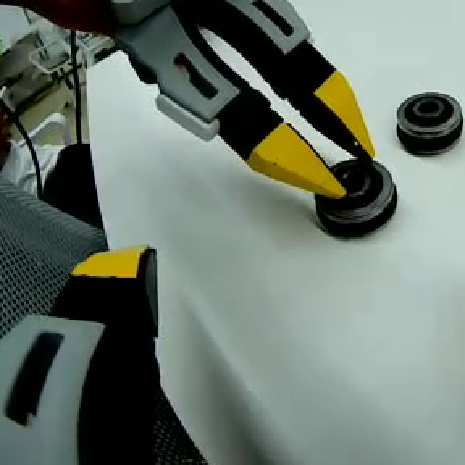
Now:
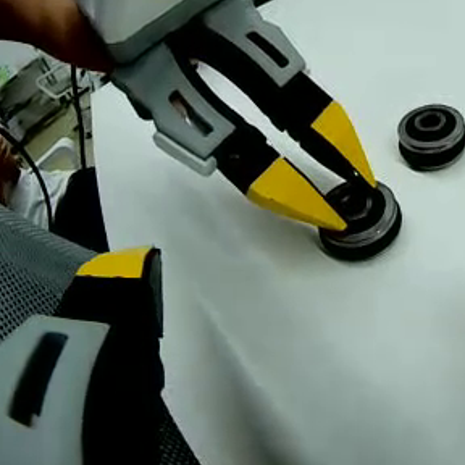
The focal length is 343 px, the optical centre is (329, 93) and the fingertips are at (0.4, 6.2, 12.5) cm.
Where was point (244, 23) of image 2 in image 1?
out of view
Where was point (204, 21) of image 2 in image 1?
out of view
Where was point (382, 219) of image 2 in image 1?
[378, 198]
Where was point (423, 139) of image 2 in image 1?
[421, 124]
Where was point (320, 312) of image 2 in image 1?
[313, 289]
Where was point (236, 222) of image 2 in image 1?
[230, 196]
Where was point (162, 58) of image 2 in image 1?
[168, 22]
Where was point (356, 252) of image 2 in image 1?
[351, 229]
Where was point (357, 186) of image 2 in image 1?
[357, 161]
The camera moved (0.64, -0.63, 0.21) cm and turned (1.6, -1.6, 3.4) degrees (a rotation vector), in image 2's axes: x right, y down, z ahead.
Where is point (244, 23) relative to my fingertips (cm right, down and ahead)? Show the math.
Same point in image 1: out of view, so can't triangulate
Depth ≈ 17.2 cm
Right of the camera ≈ -4.4 cm
Down from the camera ≈ -3.6 cm
From the fingertips = (right, down, depth) − fingertips = (-4.4, -3.6, 17.2) − (0.4, 6.2, 12.5) = (-4.8, -9.8, 4.7) cm
Between the fingers? no
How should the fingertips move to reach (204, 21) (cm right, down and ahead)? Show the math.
Same point in image 1: out of view, so can't triangulate
Depth ≈ 16.5 cm
Right of the camera ≈ -6.4 cm
Down from the camera ≈ -3.7 cm
From the fingertips = (right, down, depth) − fingertips = (-6.4, -3.7, 16.5) − (0.4, 6.2, 12.5) = (-6.8, -9.9, 4.0) cm
Between the fingers? no
